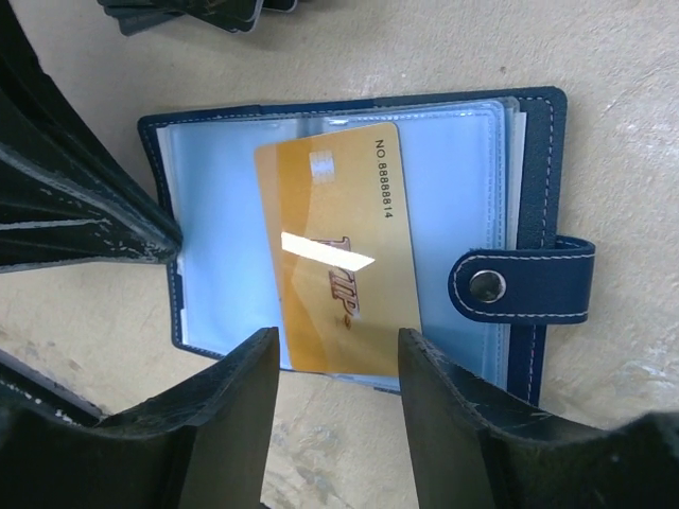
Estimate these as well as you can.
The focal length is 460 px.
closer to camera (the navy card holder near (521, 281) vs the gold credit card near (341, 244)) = the navy card holder
